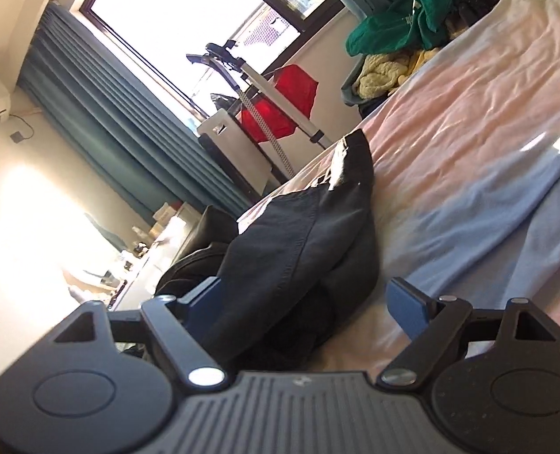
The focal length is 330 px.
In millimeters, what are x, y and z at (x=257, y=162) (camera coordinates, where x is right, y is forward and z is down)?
(-93, 1341, -264)

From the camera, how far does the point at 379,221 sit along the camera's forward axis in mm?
381

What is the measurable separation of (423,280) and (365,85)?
125.4 centimetres

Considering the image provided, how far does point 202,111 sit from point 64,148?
1112mm

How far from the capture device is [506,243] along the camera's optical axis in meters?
0.211

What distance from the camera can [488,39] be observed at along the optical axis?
395 millimetres

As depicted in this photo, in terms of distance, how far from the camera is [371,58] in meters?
1.282

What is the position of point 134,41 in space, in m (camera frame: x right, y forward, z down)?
(-1.026, 1.833, -1.241)

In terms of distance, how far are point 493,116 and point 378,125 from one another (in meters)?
0.253

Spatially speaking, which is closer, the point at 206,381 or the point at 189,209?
the point at 206,381

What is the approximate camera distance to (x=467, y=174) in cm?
30.0

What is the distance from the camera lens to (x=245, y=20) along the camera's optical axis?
1.656 metres

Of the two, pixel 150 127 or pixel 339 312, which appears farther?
pixel 150 127

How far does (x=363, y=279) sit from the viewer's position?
30.0 cm

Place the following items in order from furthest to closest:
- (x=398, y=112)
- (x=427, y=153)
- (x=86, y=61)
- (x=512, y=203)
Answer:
(x=86, y=61) → (x=398, y=112) → (x=427, y=153) → (x=512, y=203)

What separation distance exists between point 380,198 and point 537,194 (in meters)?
0.223

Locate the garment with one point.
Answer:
(299, 231)

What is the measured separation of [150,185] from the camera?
2141 millimetres
